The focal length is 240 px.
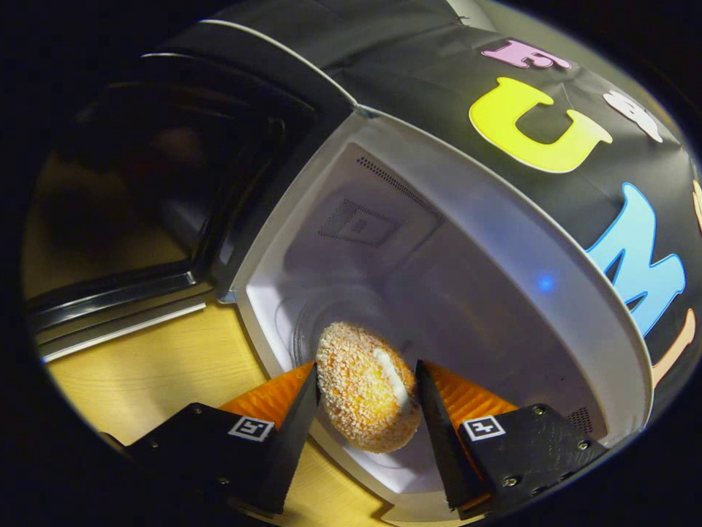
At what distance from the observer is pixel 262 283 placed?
209mm

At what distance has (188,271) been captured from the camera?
0.159 m

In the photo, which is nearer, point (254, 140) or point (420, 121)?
point (254, 140)

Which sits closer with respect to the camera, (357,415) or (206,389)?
(357,415)

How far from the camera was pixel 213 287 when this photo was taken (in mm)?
189

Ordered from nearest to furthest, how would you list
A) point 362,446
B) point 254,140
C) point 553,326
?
point 553,326 < point 362,446 < point 254,140

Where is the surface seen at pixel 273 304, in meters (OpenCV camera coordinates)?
(-0.073, 0.043, 0.211)

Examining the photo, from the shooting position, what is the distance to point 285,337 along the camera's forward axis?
0.192 m

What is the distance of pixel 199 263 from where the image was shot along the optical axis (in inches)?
6.40

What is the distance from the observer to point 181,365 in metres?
0.138

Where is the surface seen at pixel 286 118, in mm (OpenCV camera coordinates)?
(-37, -90, 103)

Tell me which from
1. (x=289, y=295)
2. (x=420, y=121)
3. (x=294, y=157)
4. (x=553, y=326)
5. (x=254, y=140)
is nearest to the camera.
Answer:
(x=553, y=326)

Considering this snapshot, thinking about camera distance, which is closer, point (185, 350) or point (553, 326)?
point (553, 326)

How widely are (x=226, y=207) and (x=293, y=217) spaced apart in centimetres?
5.0

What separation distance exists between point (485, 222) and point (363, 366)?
101 mm

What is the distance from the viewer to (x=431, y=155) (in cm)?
9.7

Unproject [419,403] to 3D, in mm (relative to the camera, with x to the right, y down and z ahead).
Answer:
(36, 87, 104)

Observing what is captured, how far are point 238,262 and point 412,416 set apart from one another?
179mm

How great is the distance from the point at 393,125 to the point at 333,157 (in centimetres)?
4.5

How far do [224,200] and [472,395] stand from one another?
0.615 ft

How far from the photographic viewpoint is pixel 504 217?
76 mm

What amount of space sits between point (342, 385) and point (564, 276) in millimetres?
117

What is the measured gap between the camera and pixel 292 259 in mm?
210
